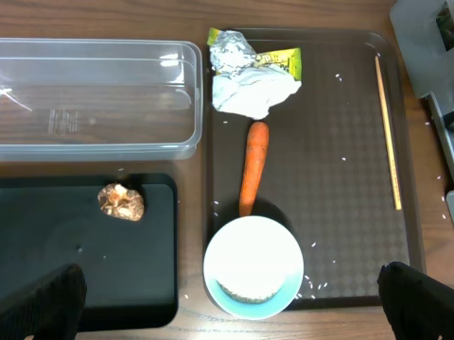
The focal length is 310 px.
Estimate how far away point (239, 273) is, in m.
0.393
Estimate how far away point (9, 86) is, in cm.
43.4
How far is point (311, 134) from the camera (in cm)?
45.1
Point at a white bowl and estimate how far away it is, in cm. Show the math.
Pixel: (253, 232)
Endpoints: (253, 216), (253, 319)
Size in pixels = 319 - 216 = 103 px
True size ≈ 12.3 cm
Distance from the camera = focal length · true size / size in pixels = 310 · 12.3 / 103 = 37.0 cm
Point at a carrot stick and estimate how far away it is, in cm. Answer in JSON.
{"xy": [257, 140], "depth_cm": 41.8}
